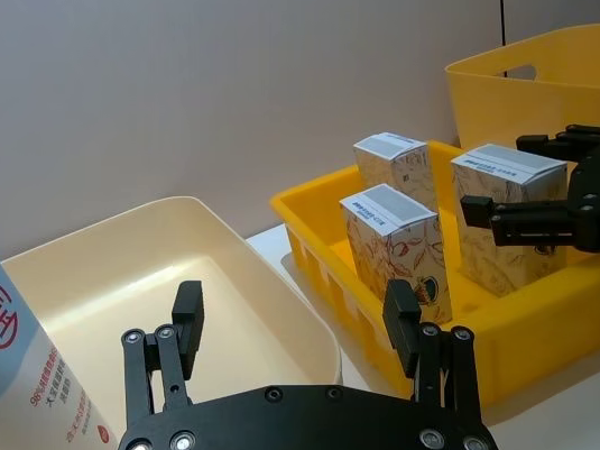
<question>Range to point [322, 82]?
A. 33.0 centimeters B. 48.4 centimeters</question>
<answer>B.</answer>
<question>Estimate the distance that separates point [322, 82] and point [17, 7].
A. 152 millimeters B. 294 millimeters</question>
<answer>B.</answer>
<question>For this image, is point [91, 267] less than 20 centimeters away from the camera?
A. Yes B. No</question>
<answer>B.</answer>
